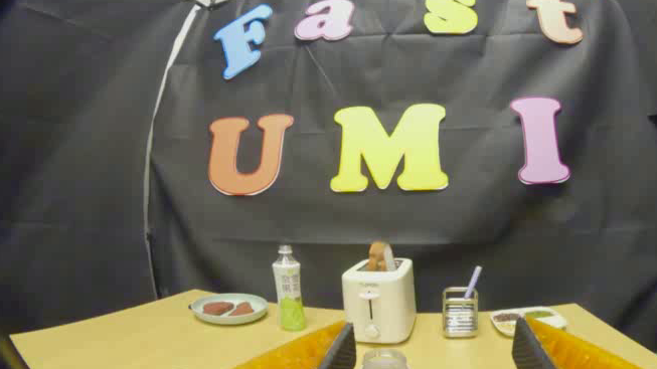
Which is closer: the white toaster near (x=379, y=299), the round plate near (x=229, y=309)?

The white toaster

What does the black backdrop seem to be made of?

Fabric or cloth

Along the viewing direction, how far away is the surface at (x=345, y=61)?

101.5 cm

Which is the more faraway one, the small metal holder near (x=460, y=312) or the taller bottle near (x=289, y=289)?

The taller bottle

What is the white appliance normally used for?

Toasting bread

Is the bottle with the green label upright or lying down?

The bottle is standing upright.

